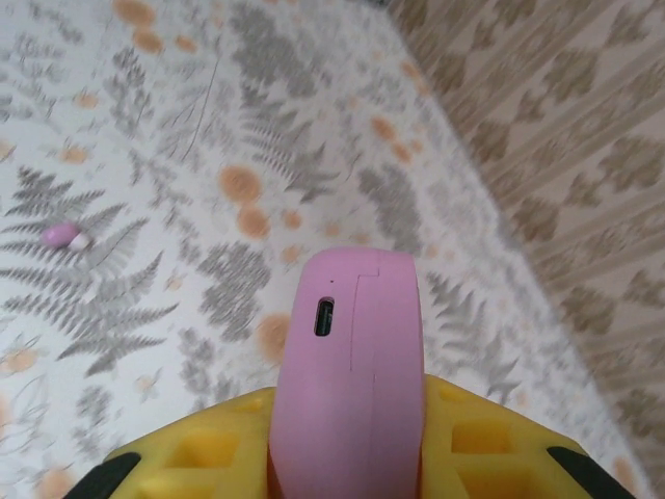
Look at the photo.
Q: how far the pink charging case at column 348, row 386 from the pink earbud at column 65, row 235
Use a full sentence.
A: The distance separating the pink charging case at column 348, row 386 and the pink earbud at column 65, row 235 is roughly 274 millimetres.
Q: Estimate how far from the lens the pink charging case at column 348, row 386 is. Use a full sentence.
A: Relative to the camera, the pink charging case at column 348, row 386 sits at a depth of 67 millimetres.
Q: In this picture, how far from the camera is pixel column 453, row 122? Use a full sentence.
A: In this image, the depth of pixel column 453, row 122 is roughly 676 millimetres.
